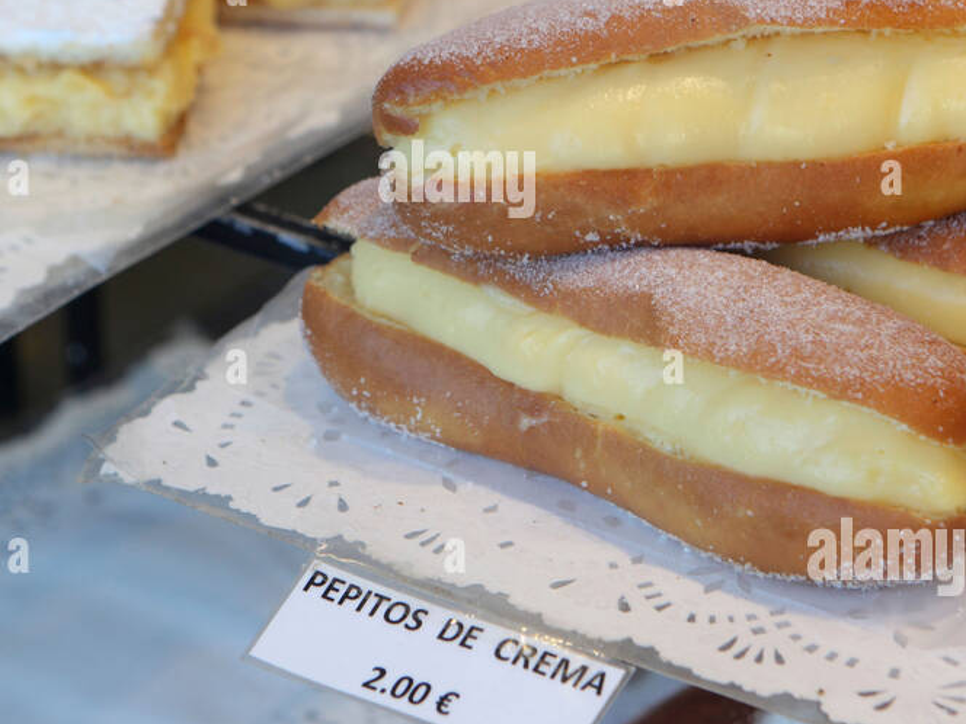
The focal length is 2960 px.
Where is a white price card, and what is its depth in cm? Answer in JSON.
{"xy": [438, 666], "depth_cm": 50.9}
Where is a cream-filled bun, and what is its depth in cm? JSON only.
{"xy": [758, 106], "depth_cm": 52.1}
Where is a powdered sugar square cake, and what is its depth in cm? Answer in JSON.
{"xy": [24, 28], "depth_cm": 66.2}
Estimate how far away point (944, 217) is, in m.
0.533
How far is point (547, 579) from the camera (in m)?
0.519
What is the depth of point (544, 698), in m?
0.501
